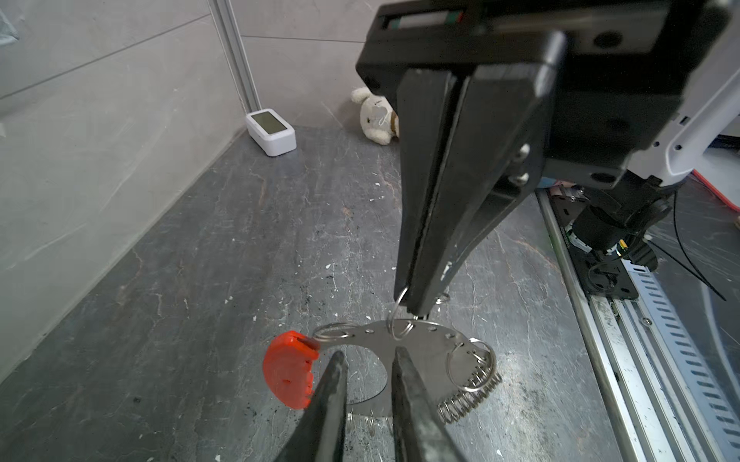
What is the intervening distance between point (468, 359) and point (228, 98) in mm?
747

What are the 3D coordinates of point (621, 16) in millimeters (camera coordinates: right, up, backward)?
(63, 47, -65)

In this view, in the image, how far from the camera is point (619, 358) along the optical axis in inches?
12.89

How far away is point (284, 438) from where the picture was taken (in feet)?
0.907

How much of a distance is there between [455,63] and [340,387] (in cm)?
10.4

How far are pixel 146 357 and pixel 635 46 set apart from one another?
0.485 m

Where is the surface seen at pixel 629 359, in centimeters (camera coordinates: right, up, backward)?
(32.8, -16.7, -32.6)

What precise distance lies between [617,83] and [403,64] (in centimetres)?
6.4

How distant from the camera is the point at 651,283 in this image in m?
0.393

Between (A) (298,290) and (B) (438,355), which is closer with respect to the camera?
(B) (438,355)

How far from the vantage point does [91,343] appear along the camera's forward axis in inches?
13.32

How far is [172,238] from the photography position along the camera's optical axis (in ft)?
1.481

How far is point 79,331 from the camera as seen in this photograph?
1.145 feet

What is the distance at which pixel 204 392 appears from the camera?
30.4 centimetres

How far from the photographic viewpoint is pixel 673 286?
0.391 meters

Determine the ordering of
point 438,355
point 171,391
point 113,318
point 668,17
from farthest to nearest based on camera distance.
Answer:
1. point 113,318
2. point 171,391
3. point 438,355
4. point 668,17
